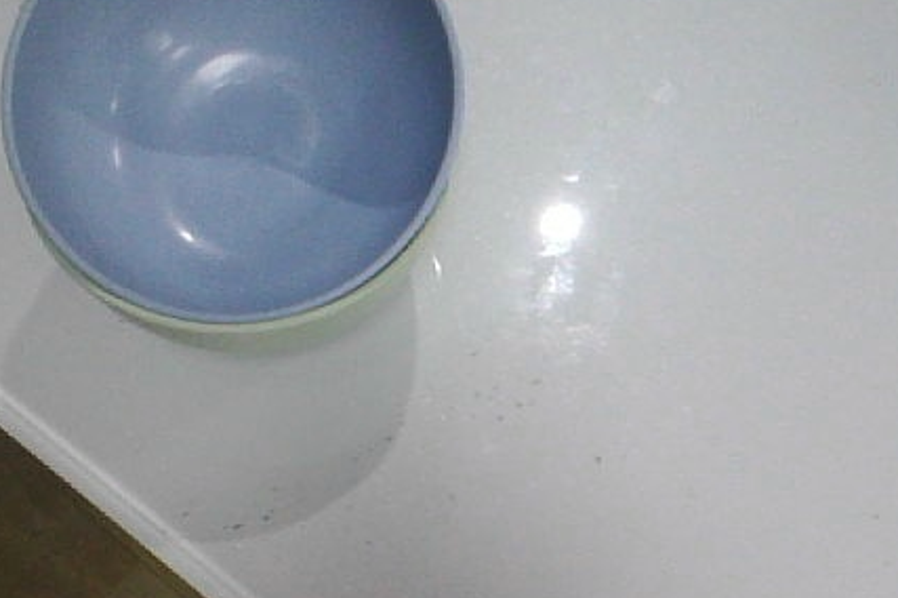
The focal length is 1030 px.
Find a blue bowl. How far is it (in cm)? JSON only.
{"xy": [234, 104], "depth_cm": 36.3}
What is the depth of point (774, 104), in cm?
39.5
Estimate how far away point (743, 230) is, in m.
0.374
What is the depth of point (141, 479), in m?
0.342
